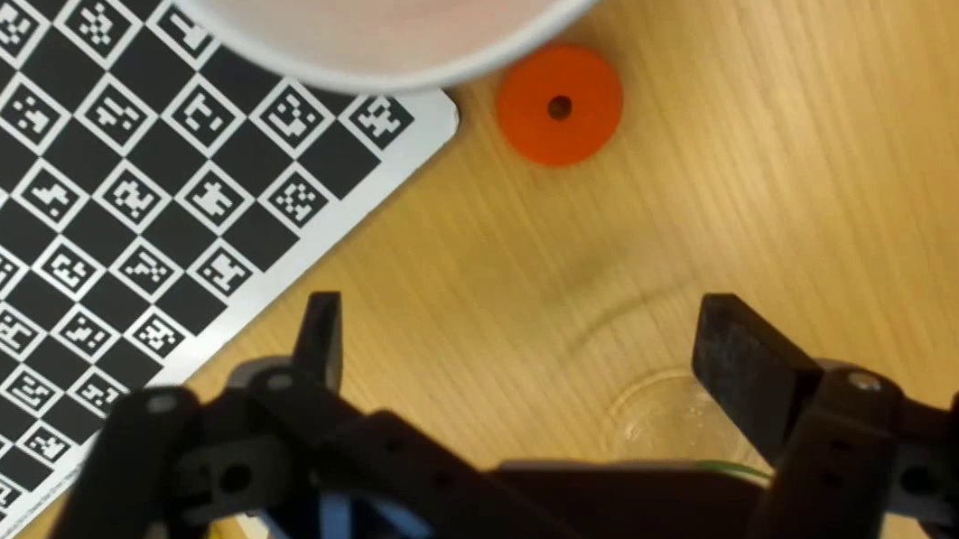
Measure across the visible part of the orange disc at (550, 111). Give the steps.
Real size ≈ 3.7 cm
Edges: (507, 142), (614, 67)
Size in the image = sqrt((614 - 507)^2 + (142 - 67)^2) = 131 px
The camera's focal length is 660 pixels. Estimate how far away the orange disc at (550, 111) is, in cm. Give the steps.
Depth = focal length * real size / size in the image = 660 * 3.7 / 131 = 18.6 cm
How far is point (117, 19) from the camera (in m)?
0.198
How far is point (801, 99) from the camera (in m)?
0.197
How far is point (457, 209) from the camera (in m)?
0.223
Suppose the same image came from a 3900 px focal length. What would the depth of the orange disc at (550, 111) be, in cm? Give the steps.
Depth = focal length * real size / size in the image = 3900 * 3.7 / 131 = 110.2 cm
